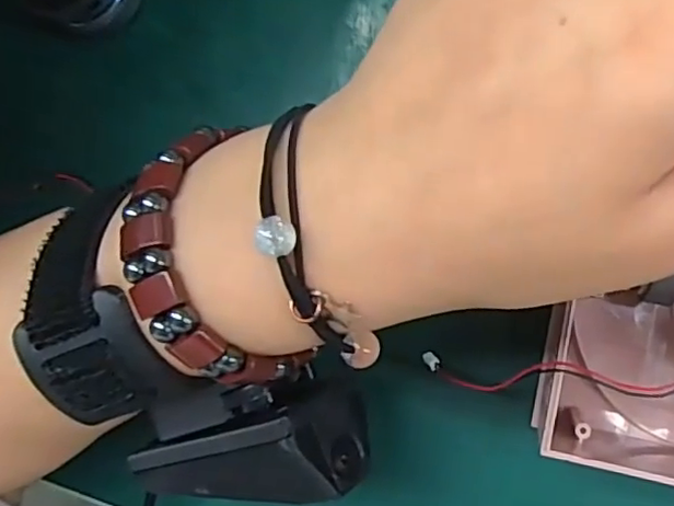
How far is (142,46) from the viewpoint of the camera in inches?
10.63

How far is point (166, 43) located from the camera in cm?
26.9

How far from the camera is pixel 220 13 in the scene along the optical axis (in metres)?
0.26

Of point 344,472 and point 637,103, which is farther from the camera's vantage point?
point 344,472

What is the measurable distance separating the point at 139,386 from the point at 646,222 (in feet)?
0.38

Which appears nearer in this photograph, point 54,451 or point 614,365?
point 614,365

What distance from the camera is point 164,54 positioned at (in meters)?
0.27

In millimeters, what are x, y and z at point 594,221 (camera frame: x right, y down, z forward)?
(45, -5, 110)

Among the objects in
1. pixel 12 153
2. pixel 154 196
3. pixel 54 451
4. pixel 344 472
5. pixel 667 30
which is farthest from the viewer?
pixel 12 153

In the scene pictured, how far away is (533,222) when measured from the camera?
0.375ft

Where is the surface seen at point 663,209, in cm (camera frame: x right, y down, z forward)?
(5.7, -0.8, 10.8)

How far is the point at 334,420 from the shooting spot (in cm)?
18.2

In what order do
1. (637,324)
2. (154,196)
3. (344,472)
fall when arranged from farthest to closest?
(637,324) > (344,472) > (154,196)

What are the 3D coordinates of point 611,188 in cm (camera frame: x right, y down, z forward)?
(4.6, -1.1, 10.5)

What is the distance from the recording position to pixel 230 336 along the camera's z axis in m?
0.15

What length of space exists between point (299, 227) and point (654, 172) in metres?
0.07

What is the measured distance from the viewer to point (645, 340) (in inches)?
8.23

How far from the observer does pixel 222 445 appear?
7.23 inches

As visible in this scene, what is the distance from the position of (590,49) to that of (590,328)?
13.8 centimetres

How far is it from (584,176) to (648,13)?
0.089 ft
